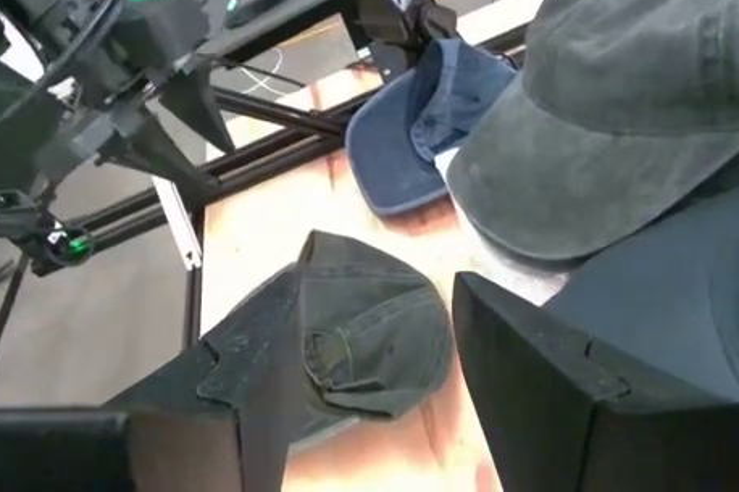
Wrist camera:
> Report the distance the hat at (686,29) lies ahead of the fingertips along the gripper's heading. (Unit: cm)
12.6
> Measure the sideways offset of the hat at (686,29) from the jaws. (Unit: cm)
right: 13.2
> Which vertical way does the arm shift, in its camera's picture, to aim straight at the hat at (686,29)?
up
